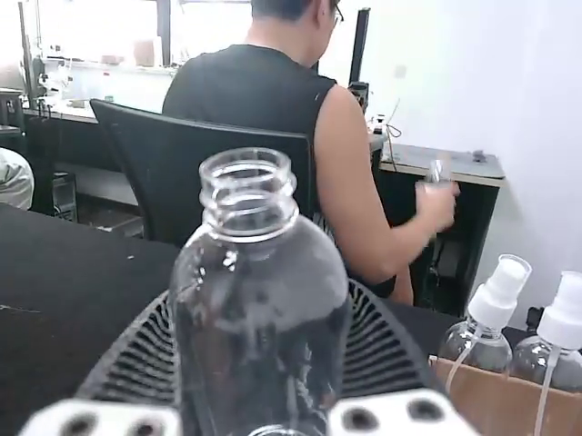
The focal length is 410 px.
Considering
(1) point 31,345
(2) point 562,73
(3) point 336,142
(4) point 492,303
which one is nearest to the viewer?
(4) point 492,303

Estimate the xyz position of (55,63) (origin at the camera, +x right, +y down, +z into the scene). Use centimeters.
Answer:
(-130.6, -85.6, 235.8)

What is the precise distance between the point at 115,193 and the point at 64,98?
2.167ft

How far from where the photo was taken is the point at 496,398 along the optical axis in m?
0.269

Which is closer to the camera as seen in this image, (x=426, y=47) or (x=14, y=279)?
(x=14, y=279)

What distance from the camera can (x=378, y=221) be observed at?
25.59 inches

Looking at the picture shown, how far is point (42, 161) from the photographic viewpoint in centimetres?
201.3

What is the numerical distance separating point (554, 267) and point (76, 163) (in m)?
2.349

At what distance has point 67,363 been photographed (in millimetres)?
326

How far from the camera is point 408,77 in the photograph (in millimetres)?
1842

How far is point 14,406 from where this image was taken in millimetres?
284

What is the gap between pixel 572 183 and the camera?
1404 mm

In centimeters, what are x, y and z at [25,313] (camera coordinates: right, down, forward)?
(-24.1, 9.3, 38.3)

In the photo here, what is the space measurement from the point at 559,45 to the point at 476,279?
0.916m

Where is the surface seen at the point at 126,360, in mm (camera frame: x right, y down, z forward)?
(-34, 32, 89)

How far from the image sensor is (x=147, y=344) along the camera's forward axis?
9.5 centimetres

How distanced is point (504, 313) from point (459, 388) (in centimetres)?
6.4

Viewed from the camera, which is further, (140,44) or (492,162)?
(140,44)

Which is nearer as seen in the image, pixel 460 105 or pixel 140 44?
pixel 460 105

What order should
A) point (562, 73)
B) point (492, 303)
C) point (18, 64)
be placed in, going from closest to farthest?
point (492, 303) → point (562, 73) → point (18, 64)

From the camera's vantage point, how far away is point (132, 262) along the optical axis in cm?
48.1

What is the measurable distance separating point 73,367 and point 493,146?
5.492 ft

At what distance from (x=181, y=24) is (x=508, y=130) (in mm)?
1804
